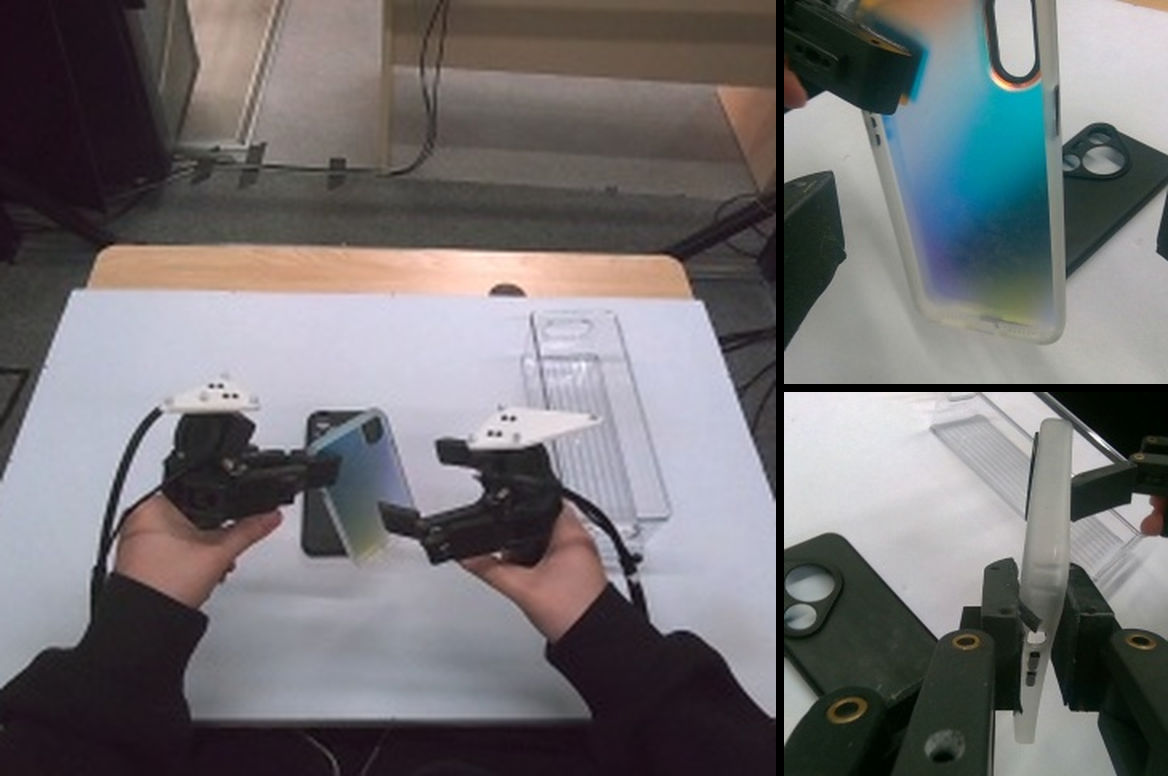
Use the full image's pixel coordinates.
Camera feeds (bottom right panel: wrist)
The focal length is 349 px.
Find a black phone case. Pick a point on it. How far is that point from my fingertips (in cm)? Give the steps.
Where the fingertips would meet: pixel (1026, 590), depth ≈ 11.2 cm
Black phone case: pixel (828, 624), depth ≈ 21.4 cm
Ahead = object depth - fingertip depth = 21.4 - 11.2 = 10.2 cm
Right of the fingertips ≈ -11.3 cm
Down from the fingertips ≈ 2.3 cm
Total distance = sqrt(ahead^2 + right^2 + down^2) = sqrt(10.2^2 + (-11.3)^2 + 2.3^2) = 15.4 cm
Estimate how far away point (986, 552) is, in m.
0.313
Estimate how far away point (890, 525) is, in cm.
29.0
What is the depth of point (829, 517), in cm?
27.2
